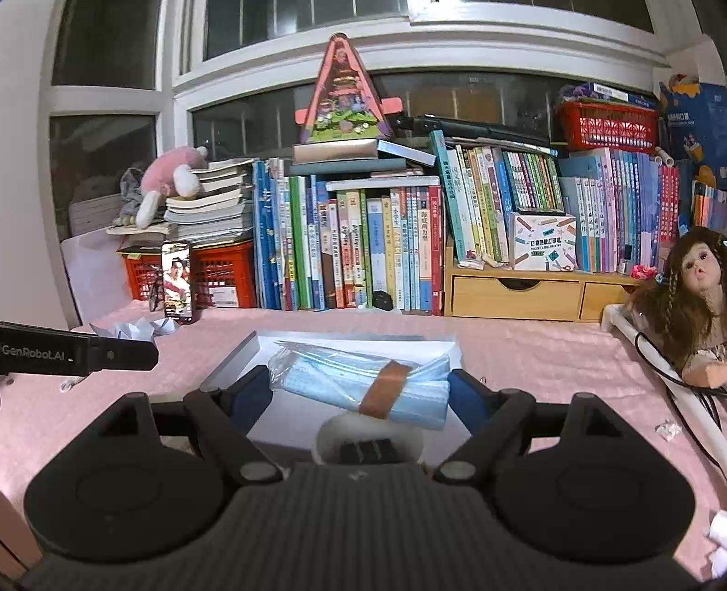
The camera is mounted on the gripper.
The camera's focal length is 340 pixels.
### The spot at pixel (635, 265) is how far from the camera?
approximately 49.2 cm

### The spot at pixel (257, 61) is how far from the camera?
approximately 67.8 cm

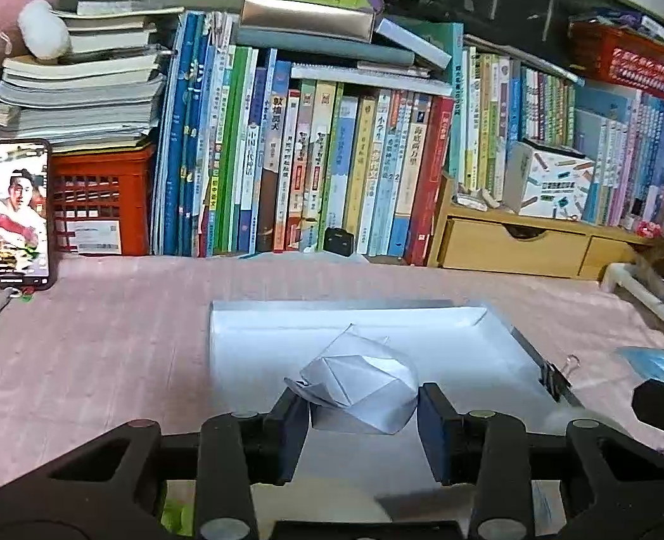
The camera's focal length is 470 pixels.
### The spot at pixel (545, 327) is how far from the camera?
approximately 51.9 cm

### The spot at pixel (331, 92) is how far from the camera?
approximately 53.6 cm

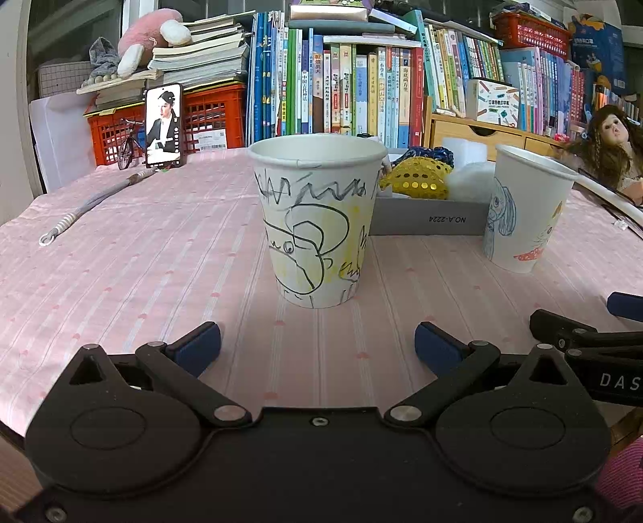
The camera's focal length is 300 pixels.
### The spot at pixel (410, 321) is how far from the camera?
approximately 16.2 cm

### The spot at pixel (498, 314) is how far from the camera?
approximately 16.2 cm

